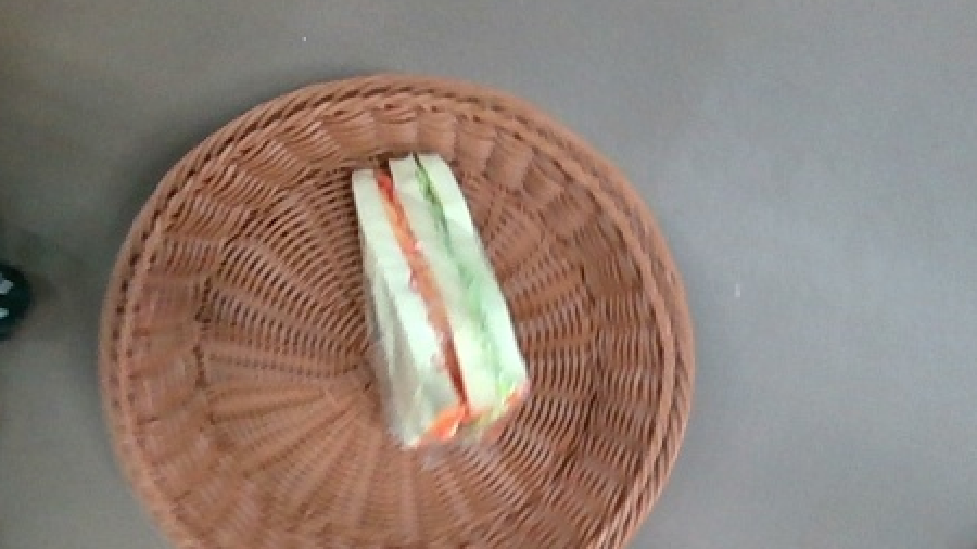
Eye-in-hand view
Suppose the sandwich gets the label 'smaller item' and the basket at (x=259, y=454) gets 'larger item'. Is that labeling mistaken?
no
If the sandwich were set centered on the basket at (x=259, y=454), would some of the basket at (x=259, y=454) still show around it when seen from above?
yes
